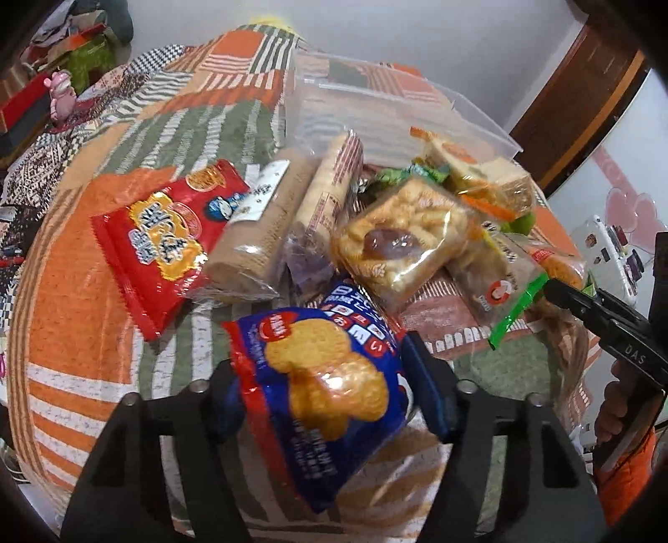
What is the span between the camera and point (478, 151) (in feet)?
0.759

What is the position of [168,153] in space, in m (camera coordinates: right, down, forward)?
(-0.162, -0.113, 0.192)

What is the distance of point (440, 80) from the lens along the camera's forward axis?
1.379 metres

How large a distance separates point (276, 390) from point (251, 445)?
2.08 inches

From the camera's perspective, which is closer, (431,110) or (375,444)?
(375,444)

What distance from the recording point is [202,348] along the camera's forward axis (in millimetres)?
123

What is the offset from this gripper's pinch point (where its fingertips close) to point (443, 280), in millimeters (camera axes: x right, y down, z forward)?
(70, -28, 26)

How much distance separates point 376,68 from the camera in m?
0.257

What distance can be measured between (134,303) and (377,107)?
0.717 ft

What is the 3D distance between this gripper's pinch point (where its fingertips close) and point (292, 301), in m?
0.029

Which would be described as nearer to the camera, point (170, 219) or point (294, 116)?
point (170, 219)

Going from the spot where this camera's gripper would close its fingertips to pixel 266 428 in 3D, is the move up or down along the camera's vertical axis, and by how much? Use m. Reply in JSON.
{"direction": "down", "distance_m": 0.017}

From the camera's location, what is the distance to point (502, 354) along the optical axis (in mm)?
134

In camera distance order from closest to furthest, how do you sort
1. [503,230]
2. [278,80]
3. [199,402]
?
[199,402], [503,230], [278,80]

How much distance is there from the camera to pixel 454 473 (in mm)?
42

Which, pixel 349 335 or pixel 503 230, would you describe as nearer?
pixel 349 335

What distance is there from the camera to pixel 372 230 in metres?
0.127

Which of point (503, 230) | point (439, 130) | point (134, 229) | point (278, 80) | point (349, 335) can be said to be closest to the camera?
point (349, 335)

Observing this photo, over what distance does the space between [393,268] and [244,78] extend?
0.545 metres

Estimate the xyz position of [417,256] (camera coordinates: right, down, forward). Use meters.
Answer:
(0.041, -0.007, 0.122)

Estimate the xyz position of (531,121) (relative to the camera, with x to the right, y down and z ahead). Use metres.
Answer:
(1.693, -1.280, 1.434)

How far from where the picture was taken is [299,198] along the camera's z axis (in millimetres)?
132

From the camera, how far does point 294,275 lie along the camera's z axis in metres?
0.122

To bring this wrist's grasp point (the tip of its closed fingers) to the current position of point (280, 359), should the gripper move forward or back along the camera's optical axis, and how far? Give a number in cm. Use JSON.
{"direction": "back", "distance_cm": 5.2}

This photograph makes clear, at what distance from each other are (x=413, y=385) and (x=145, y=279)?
144mm

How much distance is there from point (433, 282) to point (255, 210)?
113 mm

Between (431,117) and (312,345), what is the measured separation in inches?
8.44
